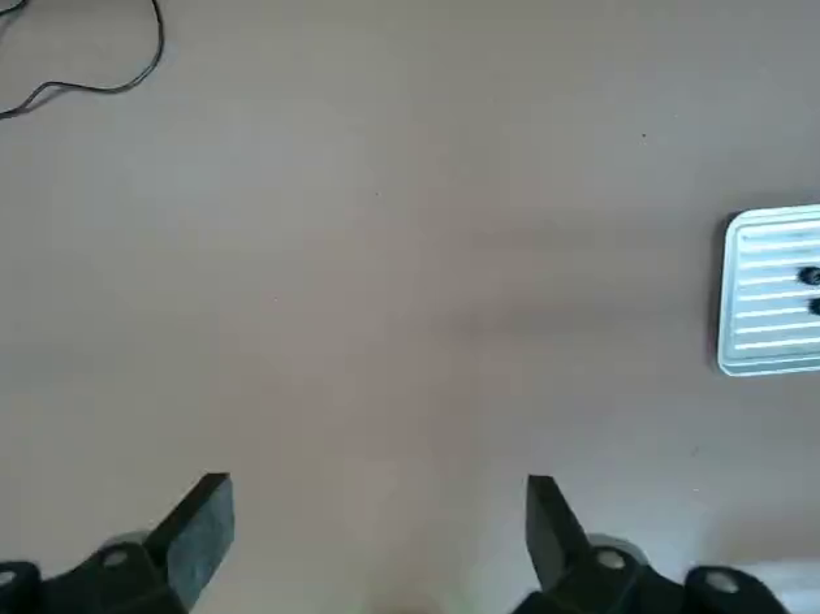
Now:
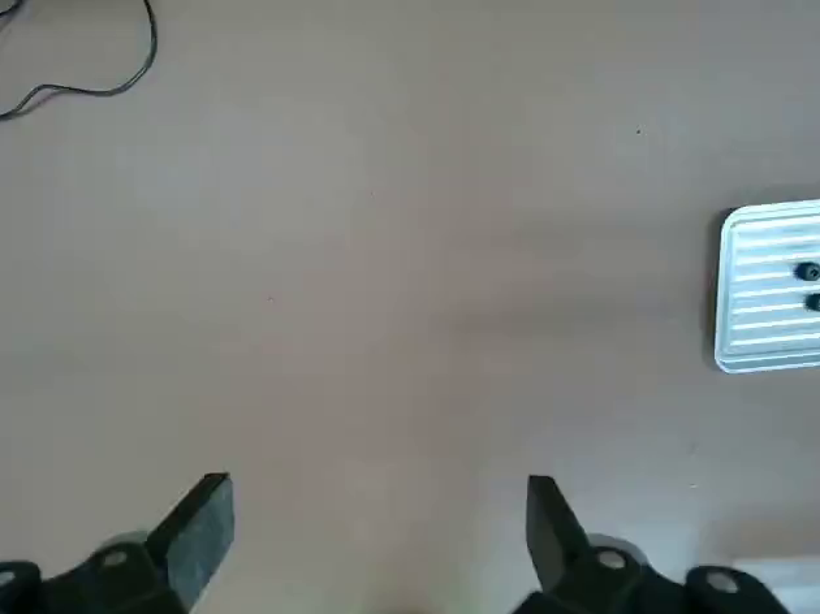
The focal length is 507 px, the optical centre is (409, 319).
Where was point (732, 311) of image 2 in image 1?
[735, 315]
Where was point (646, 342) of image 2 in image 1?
[649, 346]
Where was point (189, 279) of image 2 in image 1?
[192, 278]
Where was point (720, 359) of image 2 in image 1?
[723, 363]
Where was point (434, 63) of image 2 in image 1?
[440, 64]
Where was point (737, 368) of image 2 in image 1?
[740, 372]
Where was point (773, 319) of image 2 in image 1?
[776, 323]
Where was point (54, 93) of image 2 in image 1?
[59, 90]
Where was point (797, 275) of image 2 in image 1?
[801, 279]
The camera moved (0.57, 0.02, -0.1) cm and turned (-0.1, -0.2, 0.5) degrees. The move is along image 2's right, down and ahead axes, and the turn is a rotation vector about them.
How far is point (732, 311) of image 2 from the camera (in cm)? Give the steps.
Match in image 1: (735, 315)
Lens distortion: small
Corrected for the turn = (735, 315) rotated by (0.1, 0.2, -0.5) degrees = (737, 311)
Shift in x = 737 − 732 = 5 px, too small to triangulate
Depth by eye ≈ 59.7 cm
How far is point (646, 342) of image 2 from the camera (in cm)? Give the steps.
Match in image 1: (649, 346)
Lens distortion: small
Corrected for the turn = (649, 346) rotated by (0.1, 0.2, -0.5) degrees = (651, 343)
Shift in x = 651 − 646 = 5 px, too small to triangulate
Depth by eye ≈ 60.8 cm
